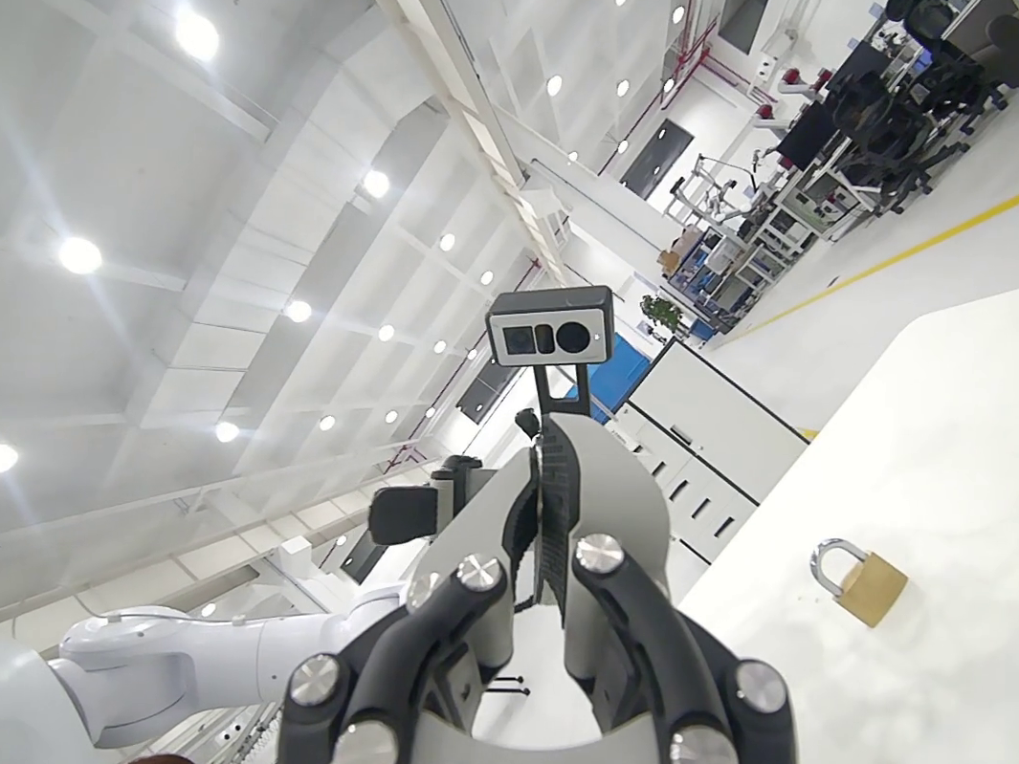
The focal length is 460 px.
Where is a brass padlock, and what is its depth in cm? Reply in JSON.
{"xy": [874, 583], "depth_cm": 30.4}
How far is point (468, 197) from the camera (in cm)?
465.0
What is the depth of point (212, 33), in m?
2.027
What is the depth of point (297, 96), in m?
2.553
